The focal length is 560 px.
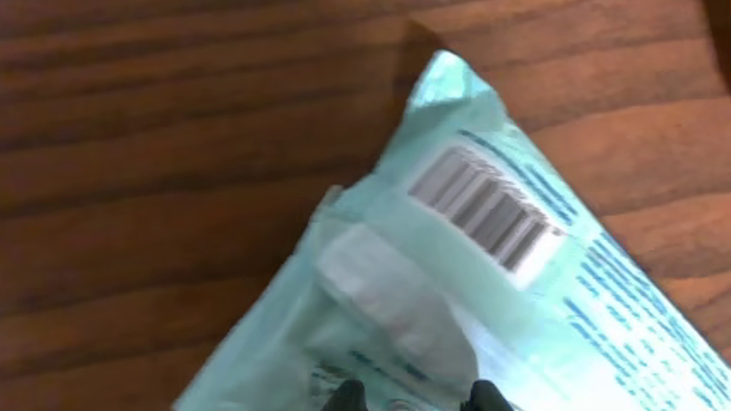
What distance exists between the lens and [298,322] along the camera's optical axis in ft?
0.314

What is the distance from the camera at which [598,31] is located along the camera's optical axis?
0.426ft

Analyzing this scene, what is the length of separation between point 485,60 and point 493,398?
0.075m

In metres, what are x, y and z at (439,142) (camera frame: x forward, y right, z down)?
(0.105, 0.014, -0.012)

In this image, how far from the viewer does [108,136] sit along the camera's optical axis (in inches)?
4.26

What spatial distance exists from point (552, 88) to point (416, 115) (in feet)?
0.121

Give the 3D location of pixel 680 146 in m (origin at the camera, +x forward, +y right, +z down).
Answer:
(0.134, 0.079, -0.015)

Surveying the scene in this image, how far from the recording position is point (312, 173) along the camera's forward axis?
0.115 meters

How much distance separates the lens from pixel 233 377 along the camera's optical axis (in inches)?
3.93

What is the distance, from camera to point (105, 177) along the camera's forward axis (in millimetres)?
108

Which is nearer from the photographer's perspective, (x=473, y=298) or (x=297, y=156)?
(x=473, y=298)

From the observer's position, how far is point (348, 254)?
9.5cm

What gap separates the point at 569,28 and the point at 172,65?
8.8cm

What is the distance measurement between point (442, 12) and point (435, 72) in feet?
0.058

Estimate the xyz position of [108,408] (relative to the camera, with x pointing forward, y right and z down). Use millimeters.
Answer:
(107, -48, 38)

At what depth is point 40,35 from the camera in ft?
0.349

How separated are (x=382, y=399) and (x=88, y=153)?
71 millimetres

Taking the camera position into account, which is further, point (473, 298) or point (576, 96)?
point (576, 96)

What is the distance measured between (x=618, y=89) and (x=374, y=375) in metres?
0.090

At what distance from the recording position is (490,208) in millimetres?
99
